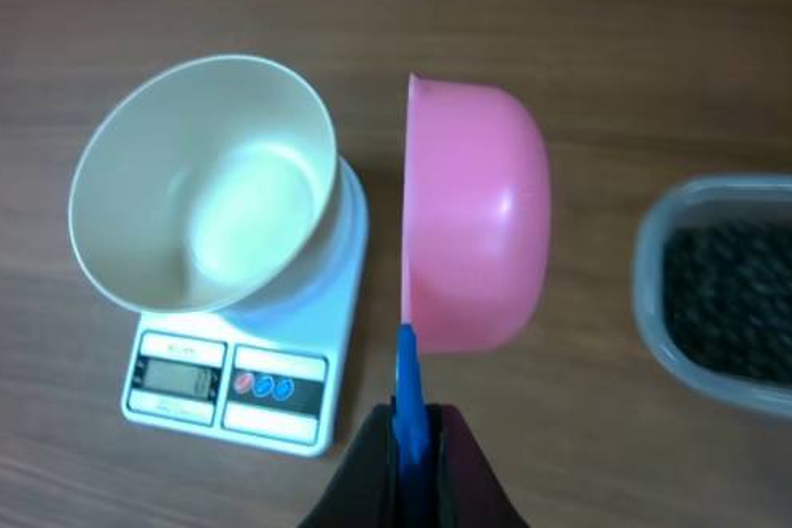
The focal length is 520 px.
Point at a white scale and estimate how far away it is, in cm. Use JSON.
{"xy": [236, 374], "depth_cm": 34.0}
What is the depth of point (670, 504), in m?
0.292
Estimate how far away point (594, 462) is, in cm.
30.6
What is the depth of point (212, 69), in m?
0.327
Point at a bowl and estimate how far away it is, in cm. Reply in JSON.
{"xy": [204, 180], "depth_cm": 37.0}
